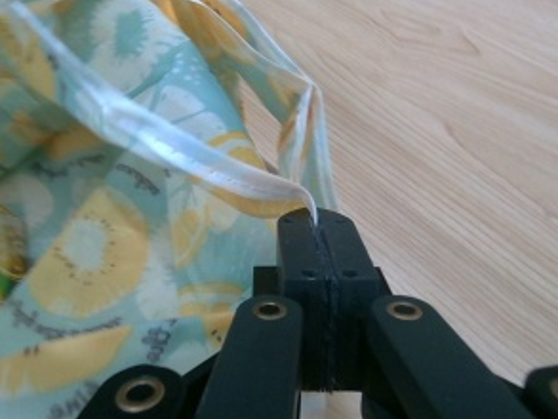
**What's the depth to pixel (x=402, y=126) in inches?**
Depth: 7.7 in.

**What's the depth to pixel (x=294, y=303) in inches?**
Depth: 2.9 in.

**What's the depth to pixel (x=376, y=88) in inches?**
Depth: 8.3 in.

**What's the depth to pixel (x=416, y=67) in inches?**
Depth: 8.4 in.

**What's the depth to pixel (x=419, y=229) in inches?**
Depth: 6.6 in.

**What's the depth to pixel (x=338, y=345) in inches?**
Depth: 3.2 in.

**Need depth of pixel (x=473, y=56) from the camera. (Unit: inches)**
About 8.3 in.

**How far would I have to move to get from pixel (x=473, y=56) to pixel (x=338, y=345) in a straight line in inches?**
Looks like 7.5 in.

